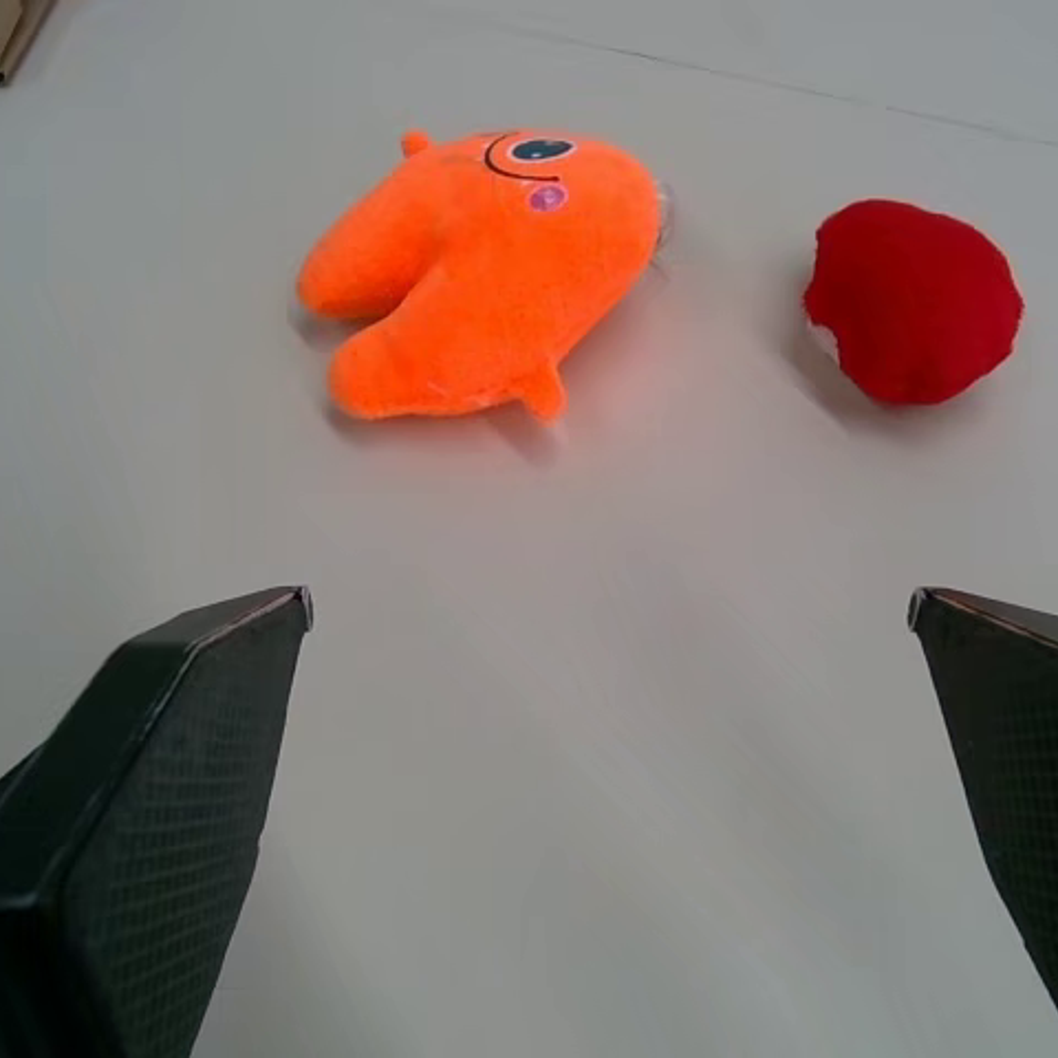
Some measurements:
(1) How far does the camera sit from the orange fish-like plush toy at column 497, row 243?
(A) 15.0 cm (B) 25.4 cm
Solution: B
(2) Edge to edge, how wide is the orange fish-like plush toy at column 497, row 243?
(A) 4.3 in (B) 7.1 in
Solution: A
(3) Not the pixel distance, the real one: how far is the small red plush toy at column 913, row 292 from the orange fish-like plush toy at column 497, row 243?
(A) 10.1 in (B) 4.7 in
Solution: B
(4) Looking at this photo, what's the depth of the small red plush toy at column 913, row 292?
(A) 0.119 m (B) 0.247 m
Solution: B
